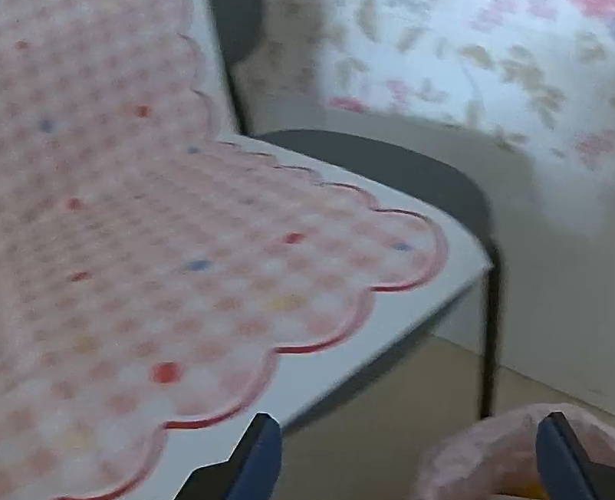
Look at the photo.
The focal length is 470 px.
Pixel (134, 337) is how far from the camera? approx. 27.8 cm
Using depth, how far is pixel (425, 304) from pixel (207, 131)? approx. 37.6 cm
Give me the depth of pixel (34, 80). approx. 41.0 cm
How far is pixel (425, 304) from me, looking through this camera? approx. 29.8 cm
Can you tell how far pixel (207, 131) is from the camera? approx. 56.1 cm
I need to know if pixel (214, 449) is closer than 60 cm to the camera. yes
